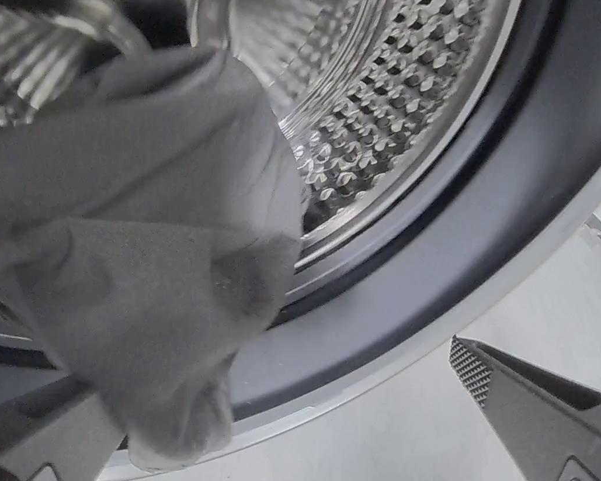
Out of the spot at pixel 148,7 and the spot at pixel 440,241, the one further from the camera is the spot at pixel 148,7.
Comparing how far the spot at pixel 530,238 and the spot at pixel 383,205 are from the camera, the farther is the spot at pixel 383,205.
The spot at pixel 399,241 sits seven inches from the camera.
Measured from the camera, the farther of the spot at pixel 403,244 and the spot at pixel 396,436 is the spot at pixel 396,436.
The distance of the spot at pixel 148,7 from the spot at pixel 403,244 is about ten inches.
The vector from the spot at pixel 530,238 to the spot at pixel 383,205 has a length of three inches.
